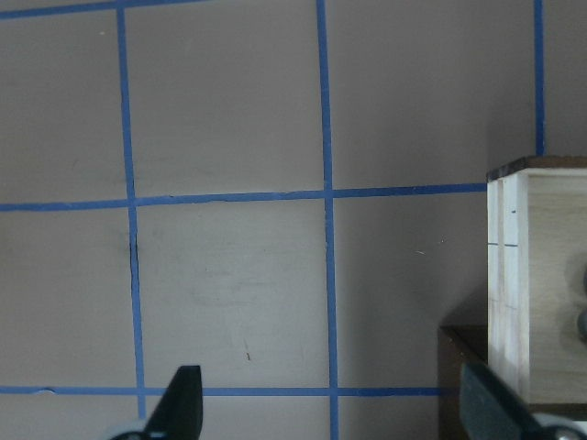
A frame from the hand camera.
Of the surface at (560,399) and the surface at (150,377), which sits deeper in the scene? The surface at (150,377)
Length of the straight line joining the surface at (73,17) and the surface at (560,399)? 66.7 cm
is the surface at (278,320) behind the surface at (544,178) depth-wise
True or false? True
Give the depth of the surface at (73,17) relative to the camera. 51.7 cm
Could you estimate how far the surface at (426,175) is from the camera? 49.4 cm
Length of the straight line joining the surface at (544,178) and the surface at (426,175)? 13.9 cm
